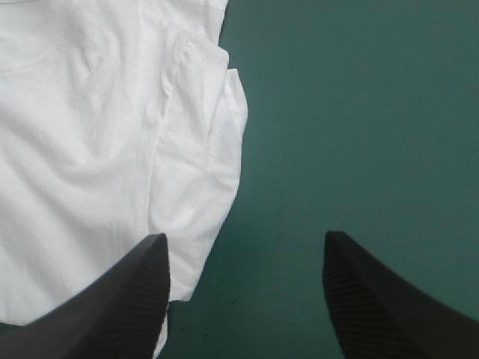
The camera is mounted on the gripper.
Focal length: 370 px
What's the along-axis gap between the gripper tips and the T-shirt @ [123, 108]? 194 mm
In this wrist-cam shot, is the T-shirt on the left or the right side of the fingers? left
From the hand camera, give the T-shirt's vertical offset from the gripper centerline. 8 mm up
